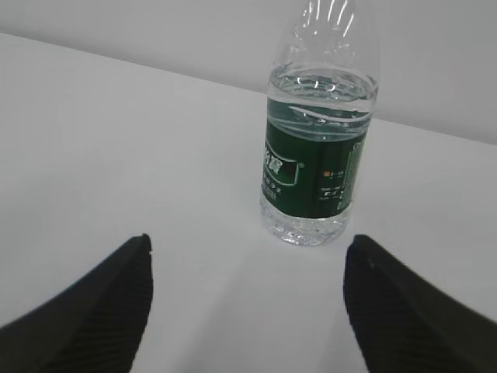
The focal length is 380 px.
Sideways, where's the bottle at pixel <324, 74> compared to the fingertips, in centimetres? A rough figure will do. right: 4 cm
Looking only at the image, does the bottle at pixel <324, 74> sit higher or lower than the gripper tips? higher
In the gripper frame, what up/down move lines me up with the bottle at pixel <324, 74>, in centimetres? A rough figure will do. up: 4 cm
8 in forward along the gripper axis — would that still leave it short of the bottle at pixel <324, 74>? no
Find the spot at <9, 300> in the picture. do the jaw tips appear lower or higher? higher
